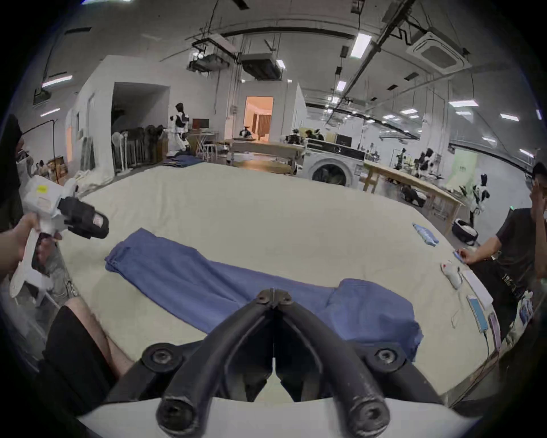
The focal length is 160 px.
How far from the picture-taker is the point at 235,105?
528.9cm

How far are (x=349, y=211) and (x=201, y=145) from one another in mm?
4756

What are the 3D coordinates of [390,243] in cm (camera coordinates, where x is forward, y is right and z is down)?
(47.1, 41.2, 8.6)

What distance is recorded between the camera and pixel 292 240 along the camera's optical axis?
1.415 feet

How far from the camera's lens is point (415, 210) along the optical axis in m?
0.903

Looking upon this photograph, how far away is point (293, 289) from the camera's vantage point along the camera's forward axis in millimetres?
281

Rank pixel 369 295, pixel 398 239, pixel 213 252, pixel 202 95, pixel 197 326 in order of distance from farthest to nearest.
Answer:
pixel 202 95 > pixel 398 239 > pixel 213 252 > pixel 369 295 > pixel 197 326

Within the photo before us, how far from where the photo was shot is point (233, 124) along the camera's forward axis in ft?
18.779

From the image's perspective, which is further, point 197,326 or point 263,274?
point 263,274

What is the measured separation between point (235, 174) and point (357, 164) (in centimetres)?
113.2

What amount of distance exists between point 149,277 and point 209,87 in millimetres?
6919

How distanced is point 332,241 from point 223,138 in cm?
624.8

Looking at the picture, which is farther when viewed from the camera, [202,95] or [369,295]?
[202,95]

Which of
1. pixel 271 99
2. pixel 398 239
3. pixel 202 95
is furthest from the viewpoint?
pixel 271 99

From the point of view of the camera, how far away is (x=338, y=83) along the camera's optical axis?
15.186 feet

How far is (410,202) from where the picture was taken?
10.335 feet

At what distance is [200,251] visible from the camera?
34.5 centimetres

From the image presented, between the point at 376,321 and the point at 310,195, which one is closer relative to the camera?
the point at 376,321

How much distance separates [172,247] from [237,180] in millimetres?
579

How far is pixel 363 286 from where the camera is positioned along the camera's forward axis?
0.931 feet

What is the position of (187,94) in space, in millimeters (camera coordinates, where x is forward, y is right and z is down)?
(3771, -2815, -4058)

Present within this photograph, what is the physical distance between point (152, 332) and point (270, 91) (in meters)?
7.018

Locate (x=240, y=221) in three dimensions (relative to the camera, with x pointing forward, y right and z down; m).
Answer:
(0.480, -0.099, 0.007)
